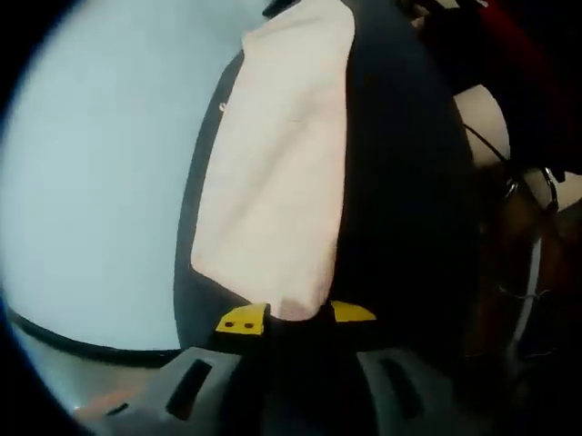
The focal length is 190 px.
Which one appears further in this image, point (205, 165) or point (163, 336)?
point (163, 336)

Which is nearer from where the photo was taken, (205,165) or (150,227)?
(205,165)

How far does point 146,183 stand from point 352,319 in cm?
68.0

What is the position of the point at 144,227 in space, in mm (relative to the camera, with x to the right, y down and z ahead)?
(-497, 26, 489)

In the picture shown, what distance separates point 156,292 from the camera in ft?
1.667

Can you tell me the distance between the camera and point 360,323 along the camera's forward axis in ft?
0.259

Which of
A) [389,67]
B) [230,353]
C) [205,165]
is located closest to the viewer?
[230,353]

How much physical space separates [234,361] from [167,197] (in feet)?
2.147

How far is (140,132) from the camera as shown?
1.457 ft

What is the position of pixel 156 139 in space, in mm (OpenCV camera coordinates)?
(-478, -277, 494)

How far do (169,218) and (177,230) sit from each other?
0.165 feet

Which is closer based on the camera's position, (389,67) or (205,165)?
(389,67)

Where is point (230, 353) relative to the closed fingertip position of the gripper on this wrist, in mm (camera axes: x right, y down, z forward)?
(-23, 3, -64)

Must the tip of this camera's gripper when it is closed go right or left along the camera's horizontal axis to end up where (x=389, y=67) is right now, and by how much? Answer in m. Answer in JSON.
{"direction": "right", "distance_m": 0.077}

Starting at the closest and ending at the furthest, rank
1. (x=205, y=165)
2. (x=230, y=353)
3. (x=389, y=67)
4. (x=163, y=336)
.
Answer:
(x=230, y=353) → (x=389, y=67) → (x=205, y=165) → (x=163, y=336)

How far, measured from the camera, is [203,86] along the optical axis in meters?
0.576

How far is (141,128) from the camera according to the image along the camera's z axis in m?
0.444

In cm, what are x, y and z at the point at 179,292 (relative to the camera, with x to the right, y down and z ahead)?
(-34.1, 21.6, 46.3)

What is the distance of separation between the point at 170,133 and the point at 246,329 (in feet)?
2.323

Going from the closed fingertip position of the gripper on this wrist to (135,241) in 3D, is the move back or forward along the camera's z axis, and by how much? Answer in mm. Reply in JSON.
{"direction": "forward", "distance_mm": 339}

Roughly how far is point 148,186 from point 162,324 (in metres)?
0.497

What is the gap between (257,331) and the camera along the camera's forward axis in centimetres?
8.0

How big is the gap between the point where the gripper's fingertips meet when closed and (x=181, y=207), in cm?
60.3

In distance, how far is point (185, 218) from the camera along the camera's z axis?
46.9 cm

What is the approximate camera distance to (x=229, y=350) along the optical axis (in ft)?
0.206

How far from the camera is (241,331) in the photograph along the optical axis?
78 mm

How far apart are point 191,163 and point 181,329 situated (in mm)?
552
